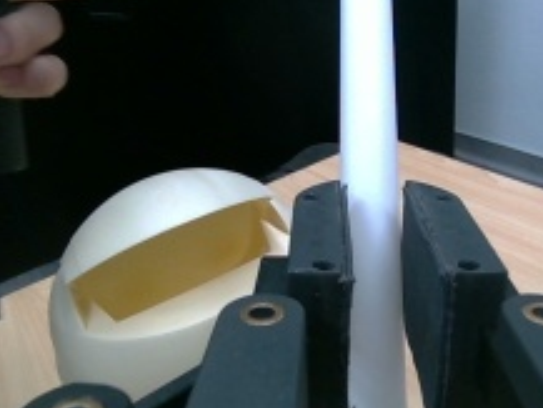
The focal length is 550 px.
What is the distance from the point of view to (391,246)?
0.091 metres

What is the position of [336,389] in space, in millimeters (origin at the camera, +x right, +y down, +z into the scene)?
(9, 26, 76)

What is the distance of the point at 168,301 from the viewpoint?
0.763 ft

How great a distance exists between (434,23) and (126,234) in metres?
1.592

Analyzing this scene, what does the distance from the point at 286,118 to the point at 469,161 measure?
2.608 feet

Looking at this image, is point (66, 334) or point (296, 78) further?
point (296, 78)

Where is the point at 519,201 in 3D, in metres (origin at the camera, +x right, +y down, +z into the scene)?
(0.261, -0.003, 0.549)

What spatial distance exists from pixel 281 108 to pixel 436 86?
0.558 metres

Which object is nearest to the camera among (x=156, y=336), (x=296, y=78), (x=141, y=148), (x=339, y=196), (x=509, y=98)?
(x=339, y=196)

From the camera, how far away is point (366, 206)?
0.298 feet

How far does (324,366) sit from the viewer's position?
0.244 ft

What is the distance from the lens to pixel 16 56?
0.214 m

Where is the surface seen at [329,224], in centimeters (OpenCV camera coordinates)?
(0.9, 0.3, 8.1)

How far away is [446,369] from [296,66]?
1.462m

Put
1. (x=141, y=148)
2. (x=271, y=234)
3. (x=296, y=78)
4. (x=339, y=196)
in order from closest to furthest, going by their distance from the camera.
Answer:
(x=339, y=196), (x=271, y=234), (x=141, y=148), (x=296, y=78)

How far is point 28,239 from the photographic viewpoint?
134.2cm

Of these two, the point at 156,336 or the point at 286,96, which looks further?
the point at 286,96

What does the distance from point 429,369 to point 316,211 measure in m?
0.029

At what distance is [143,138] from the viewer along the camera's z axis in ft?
4.450

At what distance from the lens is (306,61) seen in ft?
4.883

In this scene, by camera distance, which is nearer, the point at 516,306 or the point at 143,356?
the point at 516,306

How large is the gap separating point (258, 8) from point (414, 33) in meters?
0.514

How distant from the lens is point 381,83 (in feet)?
0.314
